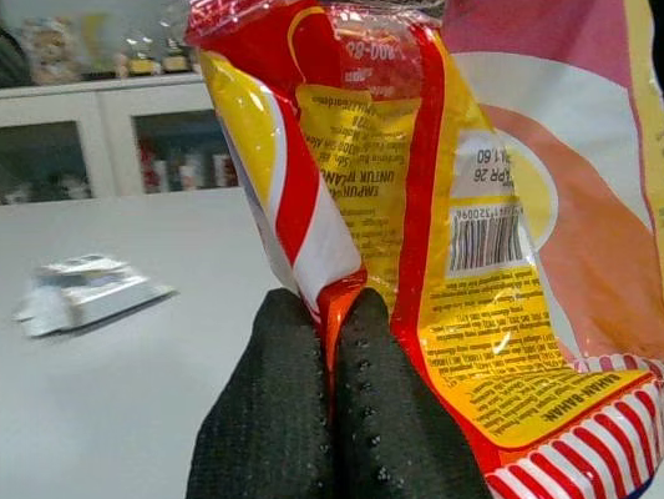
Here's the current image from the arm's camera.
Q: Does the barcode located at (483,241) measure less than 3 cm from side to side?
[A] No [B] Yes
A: B
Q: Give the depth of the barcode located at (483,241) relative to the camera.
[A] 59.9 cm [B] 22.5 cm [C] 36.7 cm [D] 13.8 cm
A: D
